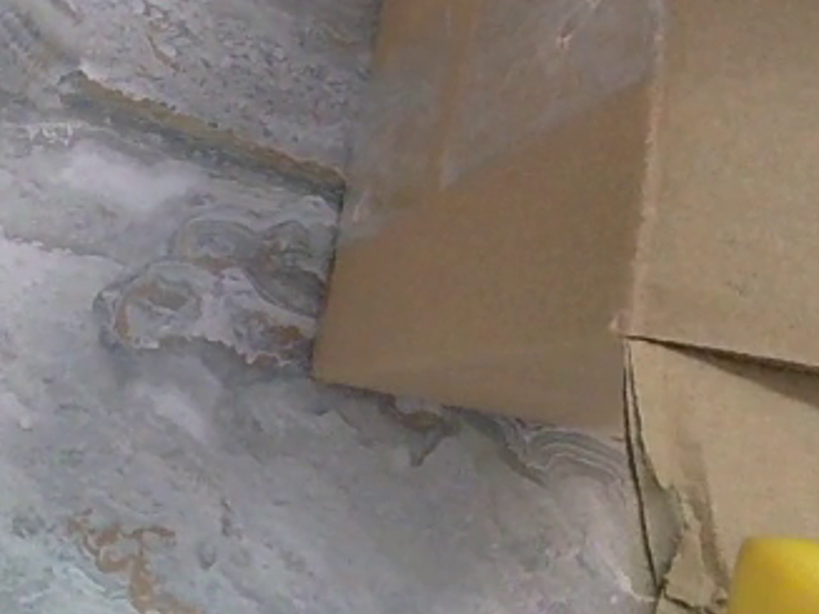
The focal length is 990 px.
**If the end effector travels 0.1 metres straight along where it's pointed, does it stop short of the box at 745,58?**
nope

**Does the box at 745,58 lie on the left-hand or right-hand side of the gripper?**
right

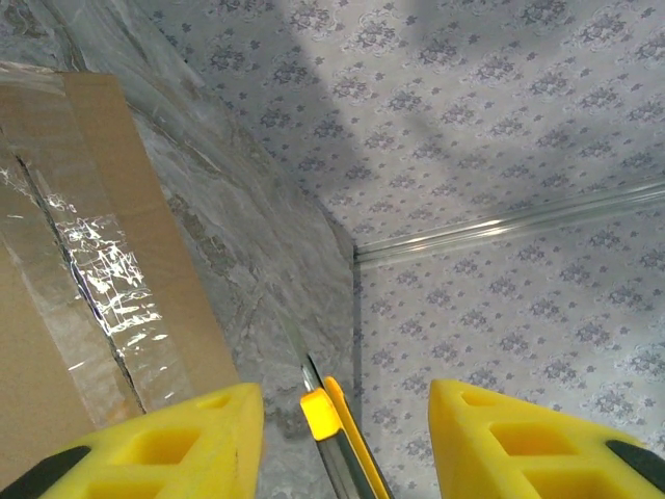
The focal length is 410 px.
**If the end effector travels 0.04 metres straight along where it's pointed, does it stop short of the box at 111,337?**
yep

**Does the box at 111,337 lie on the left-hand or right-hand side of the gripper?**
left

